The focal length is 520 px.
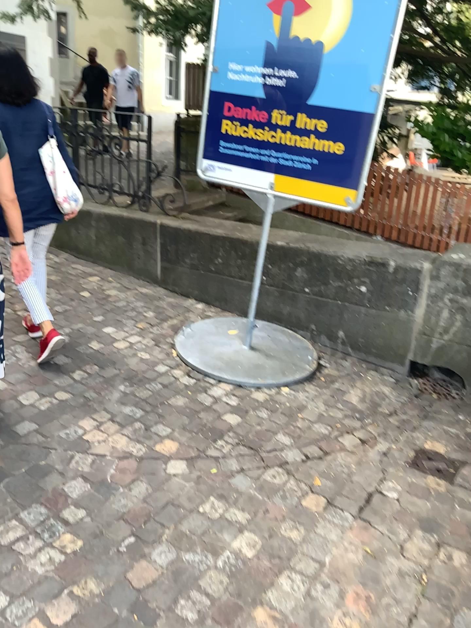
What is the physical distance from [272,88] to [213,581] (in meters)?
2.46

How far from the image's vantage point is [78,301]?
151 inches

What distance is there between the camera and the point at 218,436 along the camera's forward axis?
252 cm

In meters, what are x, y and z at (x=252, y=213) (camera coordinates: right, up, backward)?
(0.14, 0.75, -4.16)

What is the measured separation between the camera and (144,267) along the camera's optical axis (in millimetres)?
4387

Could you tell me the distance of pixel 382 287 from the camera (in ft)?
11.2

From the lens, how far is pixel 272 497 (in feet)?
7.02

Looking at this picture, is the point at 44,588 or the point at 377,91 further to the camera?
the point at 377,91

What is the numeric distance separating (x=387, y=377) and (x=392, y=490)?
1189 millimetres

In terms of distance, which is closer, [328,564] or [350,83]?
[328,564]

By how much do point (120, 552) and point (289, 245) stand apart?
241 cm

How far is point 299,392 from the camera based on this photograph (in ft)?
9.91

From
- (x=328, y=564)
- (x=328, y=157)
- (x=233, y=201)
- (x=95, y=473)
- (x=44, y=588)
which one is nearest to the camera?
(x=44, y=588)

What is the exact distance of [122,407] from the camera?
8.74 ft

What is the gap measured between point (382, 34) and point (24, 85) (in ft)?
6.07

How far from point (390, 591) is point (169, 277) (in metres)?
3.00

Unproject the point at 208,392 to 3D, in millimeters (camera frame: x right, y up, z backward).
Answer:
(-144, -472, -2889)

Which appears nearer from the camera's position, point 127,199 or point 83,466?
point 83,466

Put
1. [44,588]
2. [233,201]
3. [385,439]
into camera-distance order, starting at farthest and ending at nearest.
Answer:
1. [233,201]
2. [385,439]
3. [44,588]

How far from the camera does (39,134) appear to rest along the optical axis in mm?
2795

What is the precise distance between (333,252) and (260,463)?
1678 mm

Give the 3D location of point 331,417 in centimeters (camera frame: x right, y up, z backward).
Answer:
(52, -59, -280)

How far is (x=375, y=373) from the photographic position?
3.39 metres
